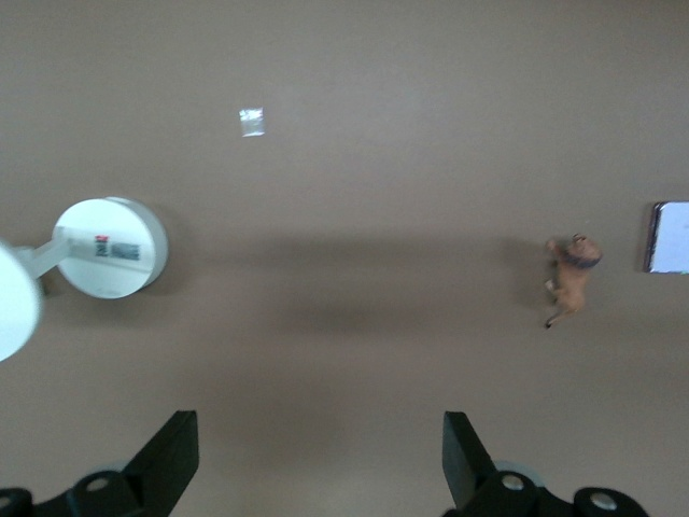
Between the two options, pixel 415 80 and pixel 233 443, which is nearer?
pixel 415 80

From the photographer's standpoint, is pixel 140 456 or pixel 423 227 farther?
pixel 423 227

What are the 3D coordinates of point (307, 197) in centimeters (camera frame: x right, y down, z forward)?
(-4.8, -7.8, 49.7)

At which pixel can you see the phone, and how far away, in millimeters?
(670, 237), 490 millimeters

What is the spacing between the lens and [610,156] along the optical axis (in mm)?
481

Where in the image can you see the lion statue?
(572, 279)

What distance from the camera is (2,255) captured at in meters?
0.299

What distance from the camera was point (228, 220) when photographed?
1.654 ft

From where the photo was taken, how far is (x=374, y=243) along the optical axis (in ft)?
1.668

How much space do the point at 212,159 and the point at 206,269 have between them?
0.134 metres

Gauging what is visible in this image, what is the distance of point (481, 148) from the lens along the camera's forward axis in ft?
1.578

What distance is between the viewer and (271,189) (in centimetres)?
49.5

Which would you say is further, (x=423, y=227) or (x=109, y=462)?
(x=109, y=462)

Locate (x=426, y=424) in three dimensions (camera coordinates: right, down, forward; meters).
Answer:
(0.107, 0.219, 0.564)

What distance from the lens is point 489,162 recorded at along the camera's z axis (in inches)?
19.07

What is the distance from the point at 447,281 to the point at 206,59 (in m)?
0.381

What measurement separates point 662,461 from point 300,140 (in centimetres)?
64.9

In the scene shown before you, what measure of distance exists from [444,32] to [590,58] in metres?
0.165

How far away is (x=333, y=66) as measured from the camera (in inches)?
18.21
